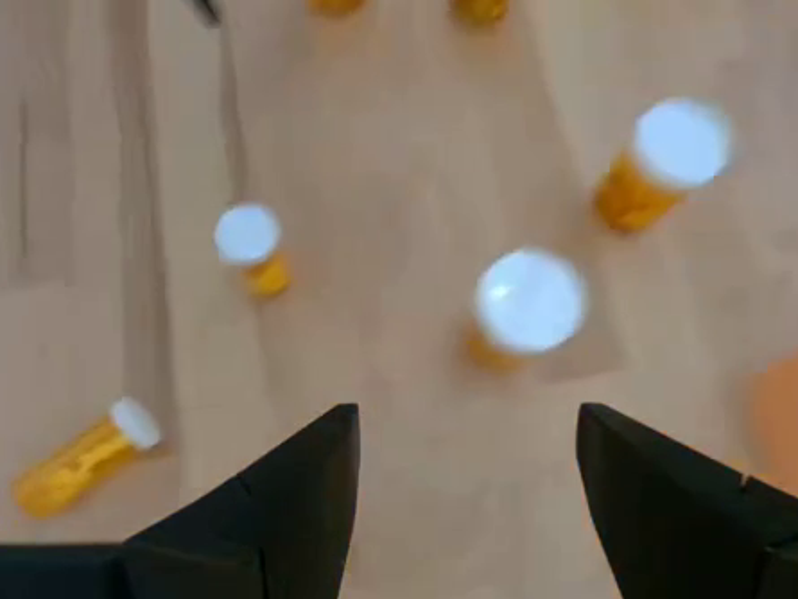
Query: In image terms, which way, right or left, should the gripper shift to go from the bottle located at <124, 433> over to the white ribbed cap located at <248, 232>?
Result: right
Query: From the camera's view, which way should the bottle located at <124, 433> be slid if it is meant to get closer to the white ribbed cap located at <248, 232> sideways: left or right?
Result: right
